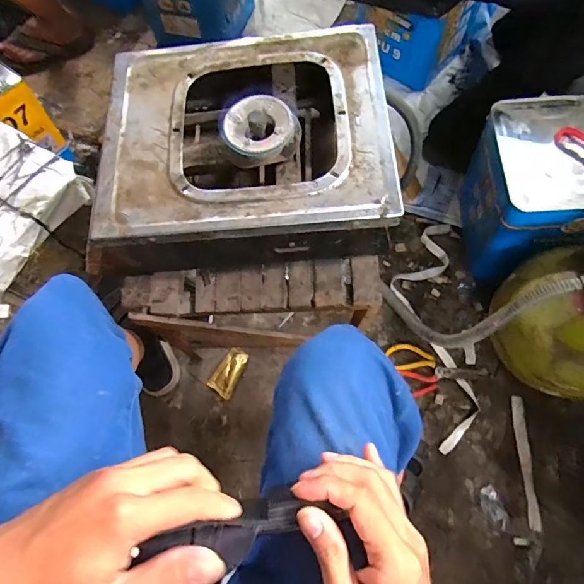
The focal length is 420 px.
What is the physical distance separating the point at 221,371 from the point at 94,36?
107.9 cm

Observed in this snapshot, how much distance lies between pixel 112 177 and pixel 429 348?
667 mm

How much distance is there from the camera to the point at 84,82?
3.845ft

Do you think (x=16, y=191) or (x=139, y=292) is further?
(x=16, y=191)

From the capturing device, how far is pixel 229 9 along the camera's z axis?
110.3 cm

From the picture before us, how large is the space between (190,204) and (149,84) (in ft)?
0.620

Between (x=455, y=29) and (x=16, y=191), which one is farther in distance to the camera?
(x=455, y=29)

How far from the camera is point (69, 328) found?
39.8 cm

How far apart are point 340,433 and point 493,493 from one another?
0.569 meters

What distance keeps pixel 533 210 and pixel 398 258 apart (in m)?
0.319

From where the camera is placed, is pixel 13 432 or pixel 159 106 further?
pixel 159 106

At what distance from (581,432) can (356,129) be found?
70.9cm

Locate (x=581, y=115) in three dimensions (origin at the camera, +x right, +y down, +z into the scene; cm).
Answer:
(50.2, -30.6, 73.6)

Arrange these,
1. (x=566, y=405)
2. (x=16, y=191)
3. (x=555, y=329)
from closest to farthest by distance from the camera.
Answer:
(x=555, y=329) → (x=16, y=191) → (x=566, y=405)

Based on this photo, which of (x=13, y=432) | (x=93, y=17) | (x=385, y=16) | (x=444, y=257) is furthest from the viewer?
(x=93, y=17)

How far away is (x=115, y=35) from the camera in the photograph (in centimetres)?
127.0

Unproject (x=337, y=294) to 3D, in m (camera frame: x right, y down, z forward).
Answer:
(0.057, 0.003, 0.529)

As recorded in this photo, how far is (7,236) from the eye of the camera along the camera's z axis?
27.47 inches

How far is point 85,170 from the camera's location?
53.9cm

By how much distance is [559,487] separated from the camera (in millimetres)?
770

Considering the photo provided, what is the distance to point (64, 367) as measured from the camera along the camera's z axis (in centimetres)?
37.5

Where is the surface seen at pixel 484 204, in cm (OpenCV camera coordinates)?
(36.9, -16.8, 81.3)

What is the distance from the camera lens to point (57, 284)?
429 millimetres
